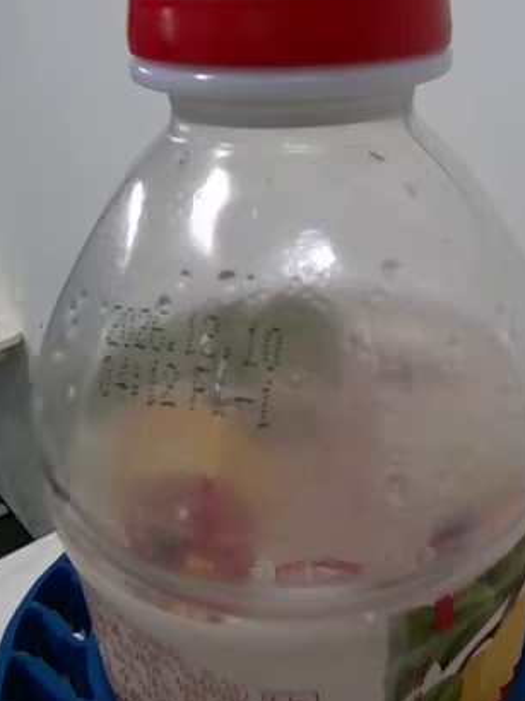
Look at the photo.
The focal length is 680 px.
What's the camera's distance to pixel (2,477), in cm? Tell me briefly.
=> Looking through the camera, pixel (2,477) is about 253.9 cm away.
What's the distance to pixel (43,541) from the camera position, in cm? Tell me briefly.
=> Pixel (43,541) sits 89.7 cm from the camera.
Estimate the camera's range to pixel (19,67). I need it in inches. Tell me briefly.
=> Relative to the camera, pixel (19,67) sits at a depth of 41.8 in.
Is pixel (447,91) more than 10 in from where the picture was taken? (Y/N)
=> Y
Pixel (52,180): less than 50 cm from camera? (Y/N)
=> N
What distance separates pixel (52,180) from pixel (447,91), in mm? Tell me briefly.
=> Straight-line distance, pixel (52,180) to pixel (447,91): 827 mm.
